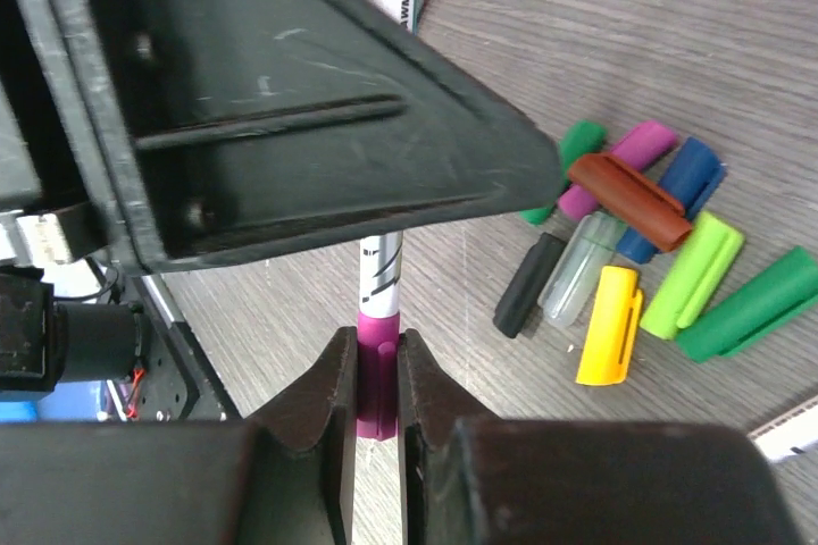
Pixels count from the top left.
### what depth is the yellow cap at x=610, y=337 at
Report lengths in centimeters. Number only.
16.3

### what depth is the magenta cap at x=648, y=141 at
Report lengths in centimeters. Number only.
16.0

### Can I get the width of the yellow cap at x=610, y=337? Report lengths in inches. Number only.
0.6

